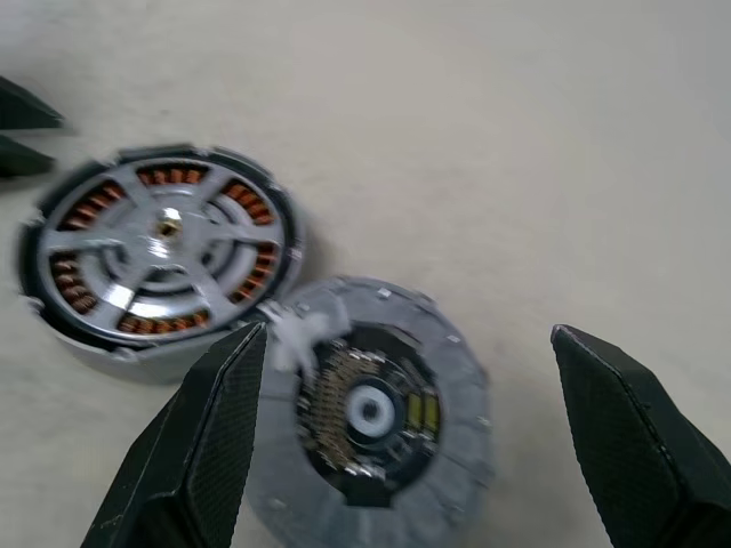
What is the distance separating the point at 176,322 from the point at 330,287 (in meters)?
0.053

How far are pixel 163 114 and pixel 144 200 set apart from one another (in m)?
0.077

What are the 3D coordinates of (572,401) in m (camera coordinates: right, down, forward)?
(0.045, 0.027, 0.094)

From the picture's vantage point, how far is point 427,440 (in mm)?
124

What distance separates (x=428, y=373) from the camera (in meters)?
0.133

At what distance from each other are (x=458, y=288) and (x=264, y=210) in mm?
83

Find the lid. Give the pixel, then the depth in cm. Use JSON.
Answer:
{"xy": [370, 417], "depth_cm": 12.6}

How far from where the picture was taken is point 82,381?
14.9 centimetres

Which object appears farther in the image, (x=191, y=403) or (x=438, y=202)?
(x=438, y=202)

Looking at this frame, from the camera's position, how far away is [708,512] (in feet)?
0.200

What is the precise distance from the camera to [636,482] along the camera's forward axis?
0.229ft

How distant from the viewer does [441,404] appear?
12.8 centimetres

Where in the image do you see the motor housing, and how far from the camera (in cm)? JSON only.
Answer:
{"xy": [159, 258], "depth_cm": 16.0}

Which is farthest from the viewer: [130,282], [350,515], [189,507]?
[130,282]

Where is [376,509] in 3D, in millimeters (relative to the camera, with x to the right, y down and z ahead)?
(4, 60, 113)

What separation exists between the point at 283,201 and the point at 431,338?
8.2 cm

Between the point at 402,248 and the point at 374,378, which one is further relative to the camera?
the point at 402,248

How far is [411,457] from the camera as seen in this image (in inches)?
4.79

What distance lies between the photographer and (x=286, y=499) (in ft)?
0.371
